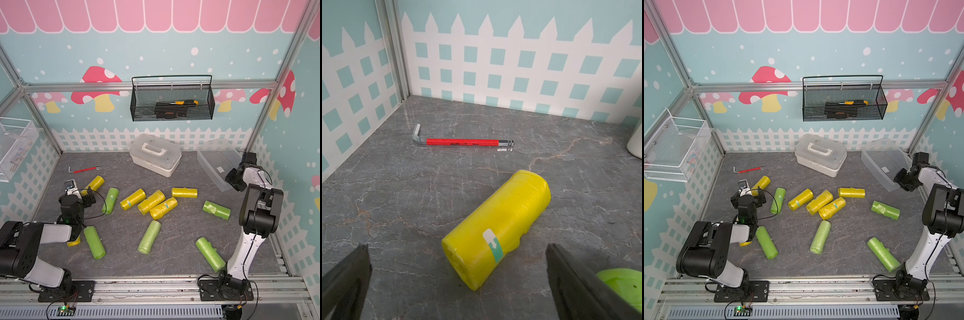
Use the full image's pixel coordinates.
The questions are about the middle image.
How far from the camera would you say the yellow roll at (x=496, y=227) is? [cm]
16.8 cm
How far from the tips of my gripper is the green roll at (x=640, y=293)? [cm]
14.7 cm
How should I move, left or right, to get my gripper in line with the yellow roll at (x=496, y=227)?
Right
